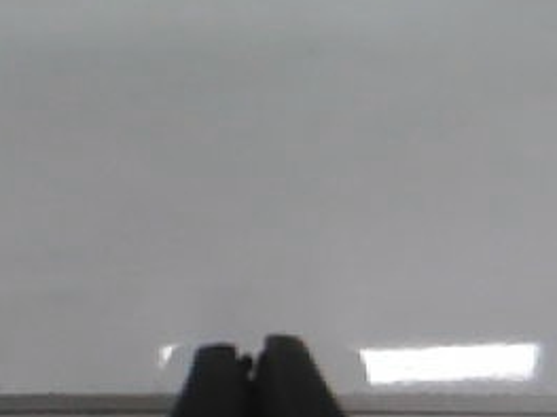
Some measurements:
> Find the distance between point <140, 11> and the camera. Give it in cm. Round it.
Approximately 17 cm.
> From point <255, 263>, how far is point <15, 272> (cm)? Round it.
Approximately 4 cm.
> From where this photo was taken, how far away is point <30, 58> (cm)? Round it.
Approximately 17 cm.
> What's the z-distance of point <98, 159> from the camera (cm)? Round it.
Approximately 17 cm.
> Straight-line distance, point <356, 208> to point <98, 159> (cm)? Round it.
Approximately 4 cm.
> Camera-to-point <164, 288> range (cm)? Round it.
Approximately 17 cm.
> Guess how far point <255, 263> is from the lens. Give it in cm. Round it.
Approximately 17 cm.
> Range to point <356, 208> (cm)? Round it.
Approximately 17 cm.
